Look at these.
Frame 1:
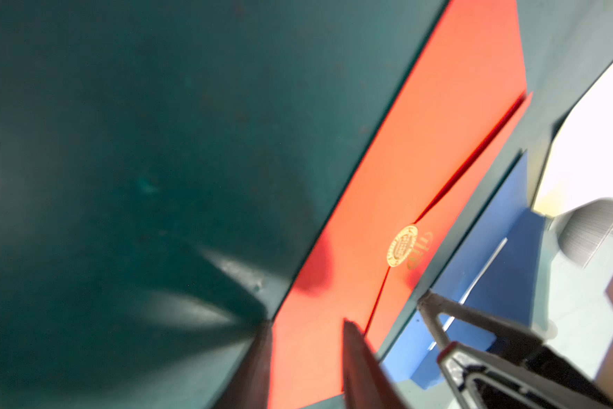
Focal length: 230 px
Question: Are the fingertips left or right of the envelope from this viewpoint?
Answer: left

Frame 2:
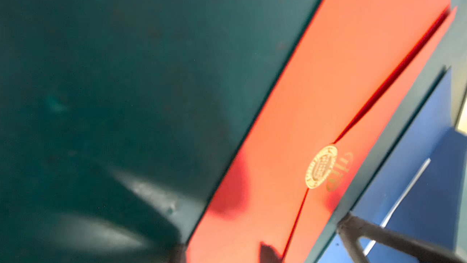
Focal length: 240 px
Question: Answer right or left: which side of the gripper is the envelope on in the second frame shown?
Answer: right

